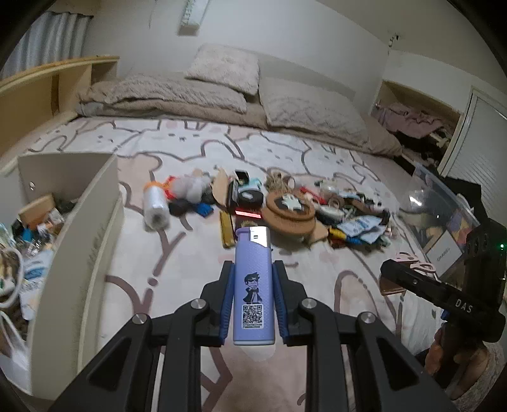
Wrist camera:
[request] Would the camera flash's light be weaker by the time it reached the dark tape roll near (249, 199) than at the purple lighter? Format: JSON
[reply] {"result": "yes"}
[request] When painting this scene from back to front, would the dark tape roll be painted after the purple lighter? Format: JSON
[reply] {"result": "no"}
